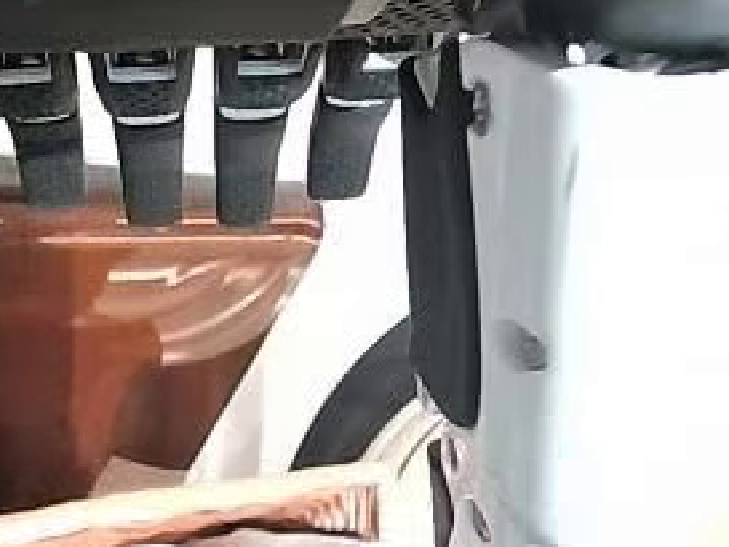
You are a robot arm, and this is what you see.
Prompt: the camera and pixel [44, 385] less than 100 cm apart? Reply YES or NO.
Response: YES

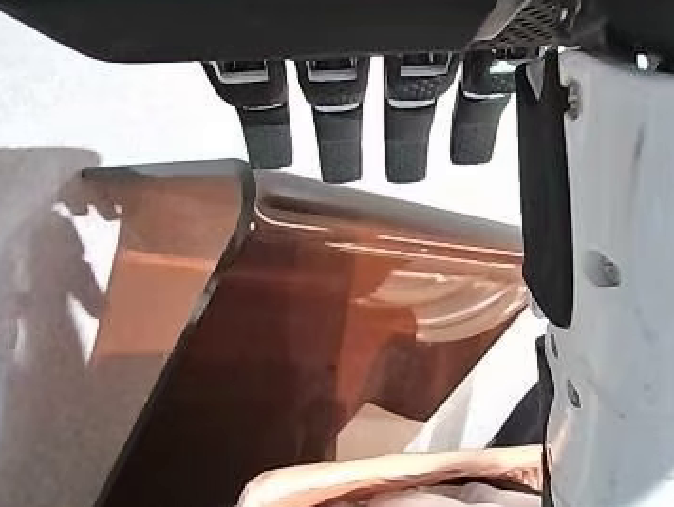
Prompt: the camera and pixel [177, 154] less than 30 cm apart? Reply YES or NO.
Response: NO

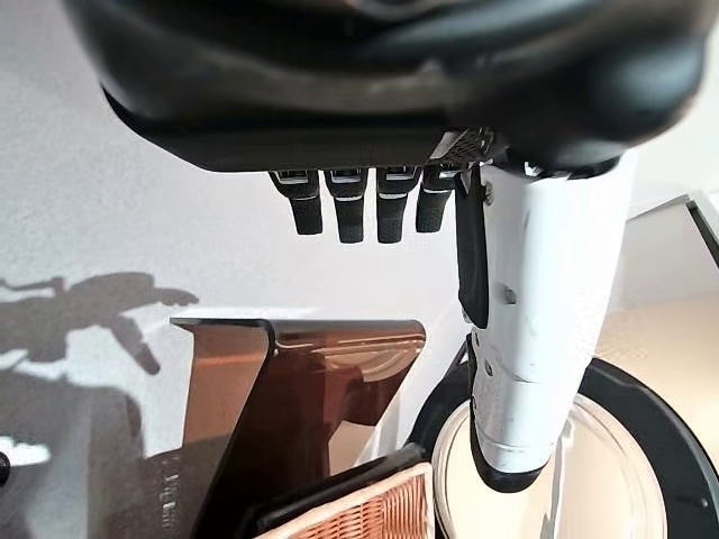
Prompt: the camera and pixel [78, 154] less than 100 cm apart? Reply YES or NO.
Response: YES

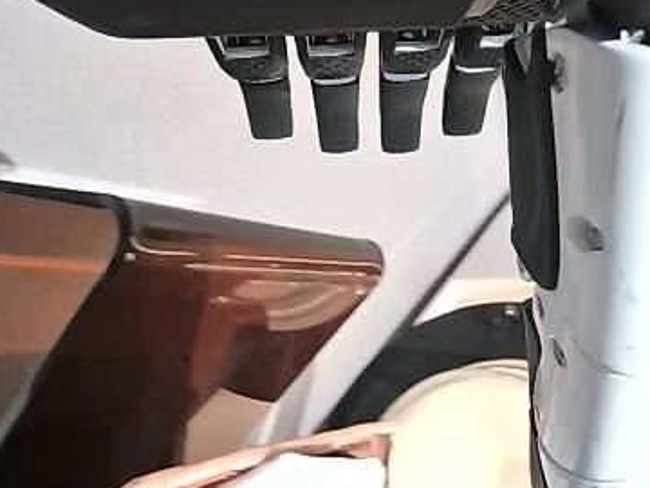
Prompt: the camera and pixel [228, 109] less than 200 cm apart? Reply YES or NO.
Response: YES

